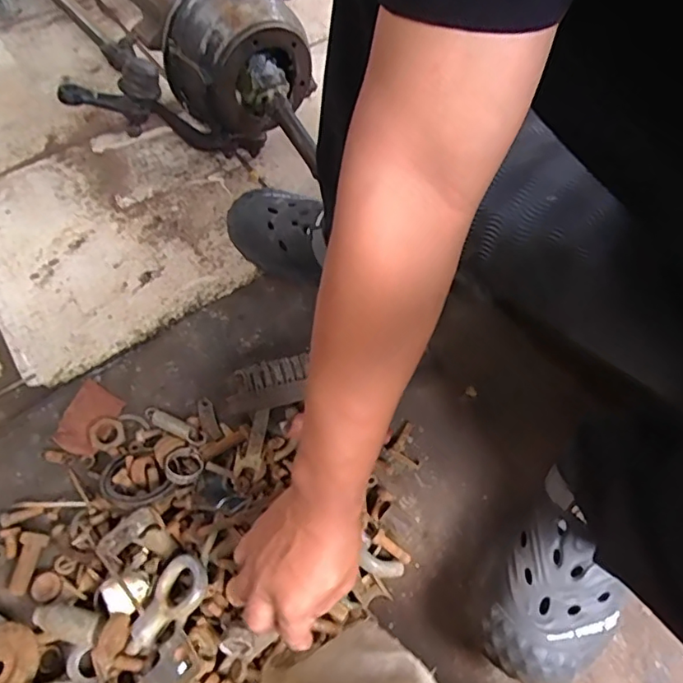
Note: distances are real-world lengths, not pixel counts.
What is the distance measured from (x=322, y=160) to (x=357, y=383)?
0.278 metres

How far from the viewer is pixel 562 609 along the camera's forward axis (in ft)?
1.476

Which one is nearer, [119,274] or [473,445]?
[473,445]

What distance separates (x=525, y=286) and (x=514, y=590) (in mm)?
289

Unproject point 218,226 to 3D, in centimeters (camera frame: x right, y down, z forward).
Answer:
(-17.0, -15.9, 75.0)

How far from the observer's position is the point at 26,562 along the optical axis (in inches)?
19.65

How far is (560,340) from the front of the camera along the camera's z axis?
604 mm

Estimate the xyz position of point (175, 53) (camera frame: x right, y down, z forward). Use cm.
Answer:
(-20.2, -35.2, 66.0)

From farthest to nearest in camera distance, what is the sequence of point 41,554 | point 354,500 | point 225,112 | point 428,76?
point 225,112 → point 41,554 → point 354,500 → point 428,76

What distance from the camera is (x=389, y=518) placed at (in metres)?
0.521

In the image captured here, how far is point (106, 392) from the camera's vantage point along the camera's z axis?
588 millimetres

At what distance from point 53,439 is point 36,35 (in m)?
0.736

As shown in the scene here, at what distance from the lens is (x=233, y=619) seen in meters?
0.456

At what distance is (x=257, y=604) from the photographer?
1.289 feet

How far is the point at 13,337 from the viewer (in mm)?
659

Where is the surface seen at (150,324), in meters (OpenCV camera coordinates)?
(-0.237, -0.021, 0.671)

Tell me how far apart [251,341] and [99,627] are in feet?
1.030

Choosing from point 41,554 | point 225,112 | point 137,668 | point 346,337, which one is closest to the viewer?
point 346,337

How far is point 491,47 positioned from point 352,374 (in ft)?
0.617

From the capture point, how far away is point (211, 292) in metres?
0.694

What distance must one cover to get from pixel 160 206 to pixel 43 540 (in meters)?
0.459

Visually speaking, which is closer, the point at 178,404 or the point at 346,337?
the point at 346,337

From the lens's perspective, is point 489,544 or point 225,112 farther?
point 225,112
